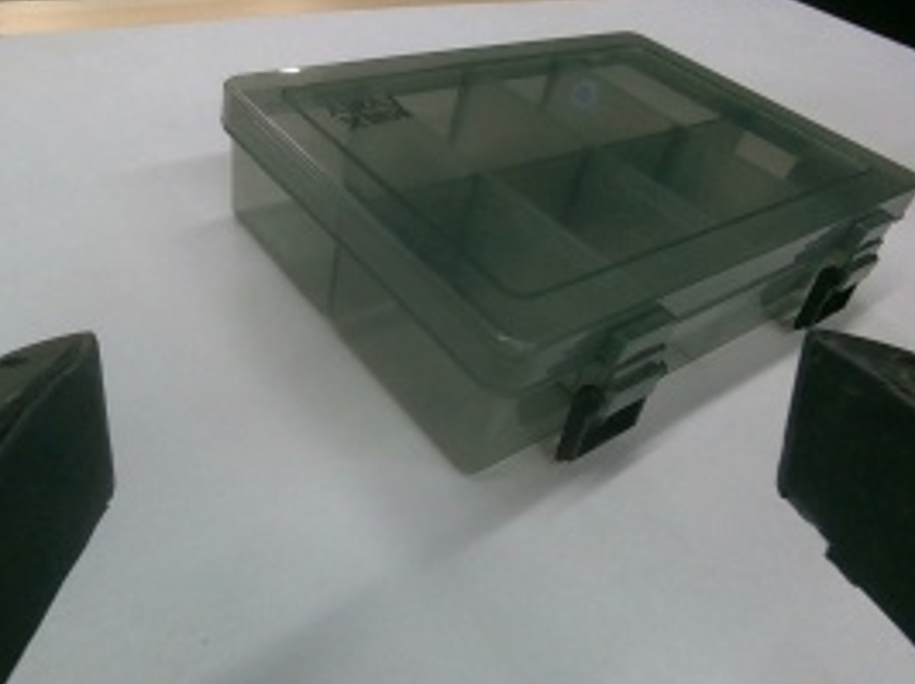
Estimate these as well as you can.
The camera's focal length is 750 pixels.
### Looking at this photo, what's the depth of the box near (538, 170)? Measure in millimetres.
232 millimetres

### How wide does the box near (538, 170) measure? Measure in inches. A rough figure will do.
8 inches

